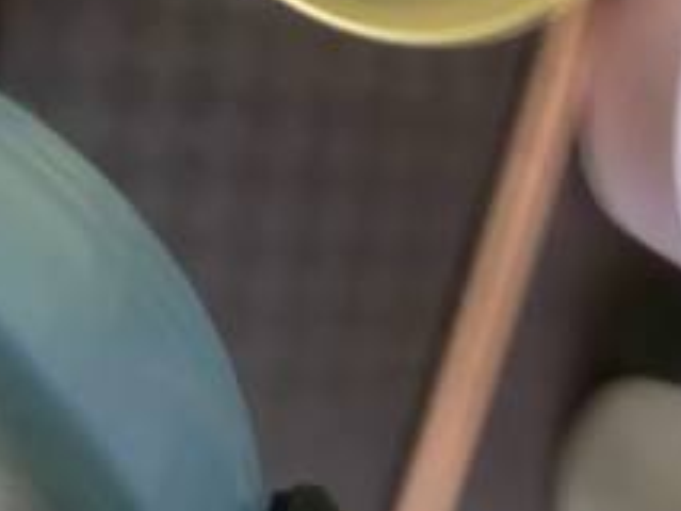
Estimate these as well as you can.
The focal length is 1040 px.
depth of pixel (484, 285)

Roughly 300 millimetres.

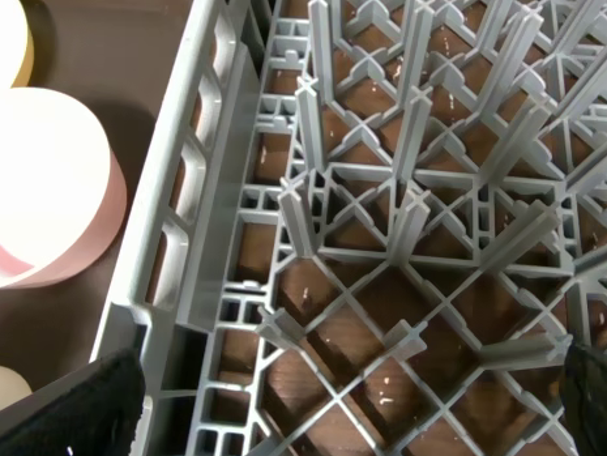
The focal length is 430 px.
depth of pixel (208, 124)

Roughly 222 millimetres.

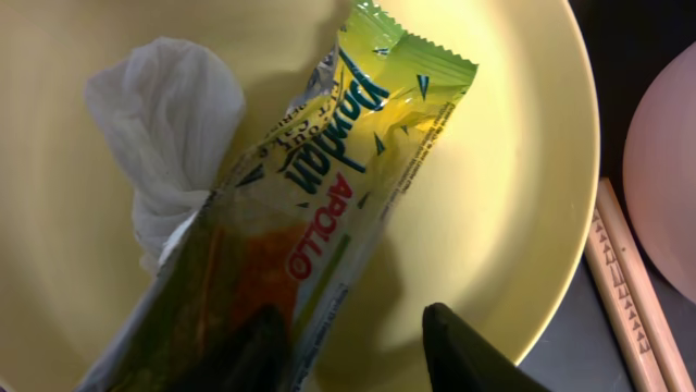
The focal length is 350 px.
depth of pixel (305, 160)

Roughly 88 millimetres.

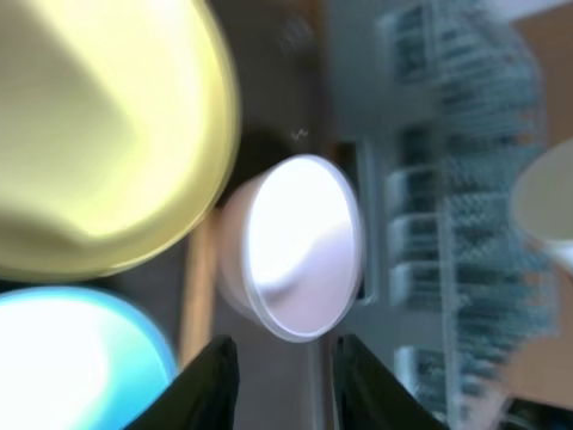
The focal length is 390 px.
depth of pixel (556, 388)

Roughly 842 millimetres.

